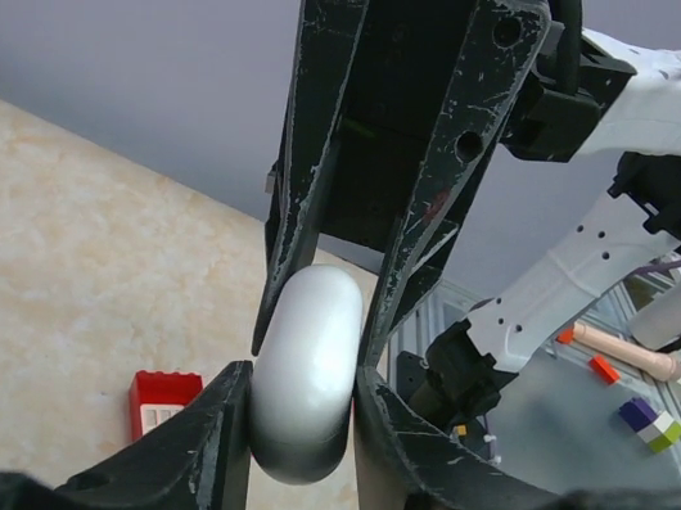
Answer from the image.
The estimated length of the smooth white oval pod is 52mm.
The depth of the smooth white oval pod is 122mm.
For the smooth white oval pod, the width is 23mm.
